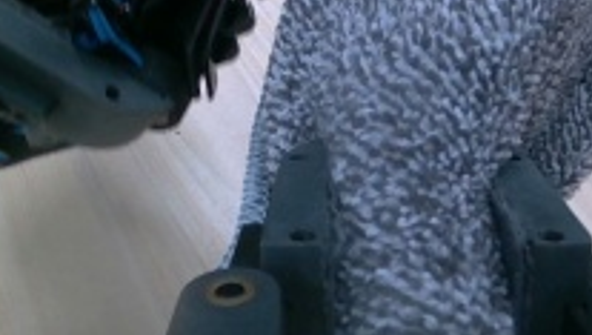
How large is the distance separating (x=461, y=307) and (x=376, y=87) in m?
0.035

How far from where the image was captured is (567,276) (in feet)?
0.244

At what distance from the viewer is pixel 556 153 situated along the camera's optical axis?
0.383ft

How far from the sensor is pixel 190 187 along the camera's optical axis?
0.842 feet

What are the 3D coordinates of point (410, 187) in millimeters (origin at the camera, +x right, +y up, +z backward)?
(16, -3, -87)

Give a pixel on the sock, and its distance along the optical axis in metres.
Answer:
(484, 55), 0.090 metres

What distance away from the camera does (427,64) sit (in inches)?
3.63

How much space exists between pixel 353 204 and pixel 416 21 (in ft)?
0.100

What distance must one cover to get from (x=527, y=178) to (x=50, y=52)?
3.37 inches

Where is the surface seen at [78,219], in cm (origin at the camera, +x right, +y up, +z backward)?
(-8.6, -2.0, -25.4)

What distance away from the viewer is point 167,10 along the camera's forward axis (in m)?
0.130

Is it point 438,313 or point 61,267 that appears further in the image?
point 61,267

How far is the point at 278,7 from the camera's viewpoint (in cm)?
30.9

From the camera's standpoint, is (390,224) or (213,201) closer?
(390,224)

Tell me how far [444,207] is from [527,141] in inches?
1.33

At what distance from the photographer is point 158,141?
0.890 ft

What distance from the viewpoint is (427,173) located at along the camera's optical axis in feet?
0.288

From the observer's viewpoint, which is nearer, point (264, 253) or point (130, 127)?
point (264, 253)
